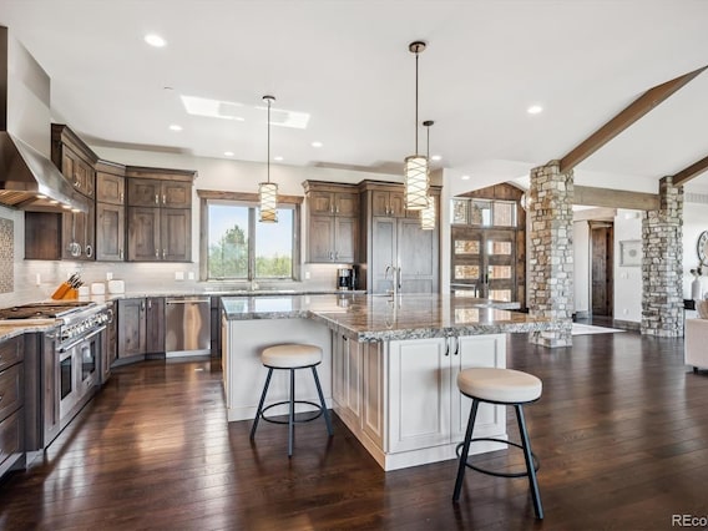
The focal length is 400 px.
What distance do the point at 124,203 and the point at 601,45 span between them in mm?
5692

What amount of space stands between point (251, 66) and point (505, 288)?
8282 millimetres

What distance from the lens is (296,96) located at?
419cm

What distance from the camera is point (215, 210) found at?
6273 millimetres

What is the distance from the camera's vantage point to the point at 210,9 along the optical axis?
2777 mm

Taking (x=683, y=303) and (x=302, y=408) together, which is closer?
(x=302, y=408)

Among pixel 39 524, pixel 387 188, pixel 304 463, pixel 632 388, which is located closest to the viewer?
pixel 39 524

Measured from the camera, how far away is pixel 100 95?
405cm

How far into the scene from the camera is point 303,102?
435cm

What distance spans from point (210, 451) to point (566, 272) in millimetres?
5972

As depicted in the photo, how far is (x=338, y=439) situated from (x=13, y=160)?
116 inches

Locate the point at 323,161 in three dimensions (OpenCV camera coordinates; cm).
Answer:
(-49, -166, 645)

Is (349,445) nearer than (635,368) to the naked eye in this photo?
Yes

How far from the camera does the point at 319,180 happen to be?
6.68m

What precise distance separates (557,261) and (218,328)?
533 centimetres

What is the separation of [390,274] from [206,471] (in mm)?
4322

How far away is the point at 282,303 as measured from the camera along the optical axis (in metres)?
3.45

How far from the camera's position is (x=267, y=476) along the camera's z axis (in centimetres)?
241

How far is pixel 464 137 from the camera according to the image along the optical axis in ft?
17.7

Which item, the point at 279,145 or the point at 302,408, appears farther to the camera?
the point at 279,145

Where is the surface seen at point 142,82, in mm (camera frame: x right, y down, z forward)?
(-2003, -1731, 3822)

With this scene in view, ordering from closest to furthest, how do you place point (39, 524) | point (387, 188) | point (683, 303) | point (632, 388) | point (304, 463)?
point (39, 524) → point (304, 463) → point (632, 388) → point (387, 188) → point (683, 303)

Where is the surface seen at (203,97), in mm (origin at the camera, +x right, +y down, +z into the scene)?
(-1551, -1731, 4164)
